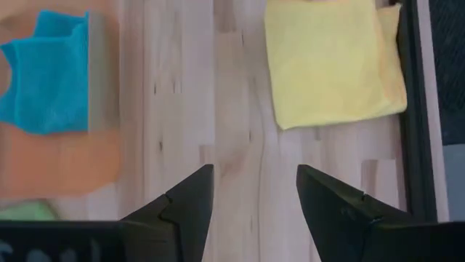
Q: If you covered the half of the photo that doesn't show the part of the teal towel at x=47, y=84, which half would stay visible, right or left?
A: Left
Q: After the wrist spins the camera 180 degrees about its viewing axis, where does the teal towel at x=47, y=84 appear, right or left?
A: Right
